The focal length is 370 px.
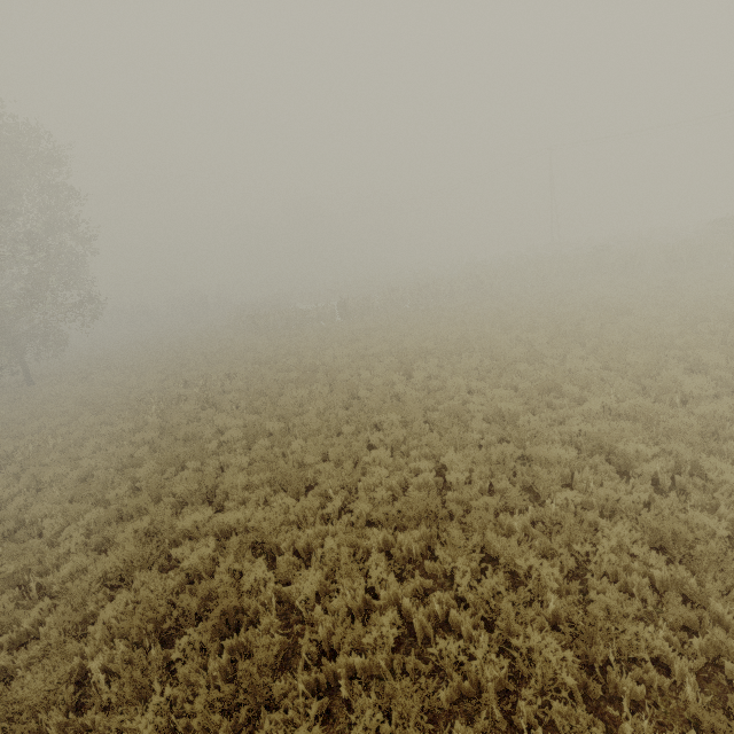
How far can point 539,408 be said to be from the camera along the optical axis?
383 inches

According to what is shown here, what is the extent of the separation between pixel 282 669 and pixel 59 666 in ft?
11.1

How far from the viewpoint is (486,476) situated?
7.50m

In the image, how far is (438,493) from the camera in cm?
721

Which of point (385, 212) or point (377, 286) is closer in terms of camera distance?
point (377, 286)

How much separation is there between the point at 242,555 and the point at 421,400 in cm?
692

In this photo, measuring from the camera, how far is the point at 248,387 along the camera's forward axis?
53.5ft

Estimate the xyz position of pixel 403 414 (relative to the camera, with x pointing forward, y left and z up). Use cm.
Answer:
(1028, -101, -133)

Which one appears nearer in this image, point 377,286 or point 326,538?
point 326,538

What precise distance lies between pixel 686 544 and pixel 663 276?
21.4 m

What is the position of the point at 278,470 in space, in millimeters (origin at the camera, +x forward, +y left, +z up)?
(8523, 2064, -2411)

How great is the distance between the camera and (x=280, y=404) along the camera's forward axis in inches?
512

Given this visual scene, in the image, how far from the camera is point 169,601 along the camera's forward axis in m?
5.67

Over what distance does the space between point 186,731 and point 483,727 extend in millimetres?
3414

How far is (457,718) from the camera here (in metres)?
4.04

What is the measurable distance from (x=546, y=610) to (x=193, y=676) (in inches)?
181

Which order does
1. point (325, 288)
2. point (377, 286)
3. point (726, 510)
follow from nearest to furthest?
point (726, 510), point (377, 286), point (325, 288)

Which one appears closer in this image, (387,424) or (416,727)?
(416,727)

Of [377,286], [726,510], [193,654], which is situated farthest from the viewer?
[377,286]

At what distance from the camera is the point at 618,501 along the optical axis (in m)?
6.24

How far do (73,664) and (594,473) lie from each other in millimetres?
9111
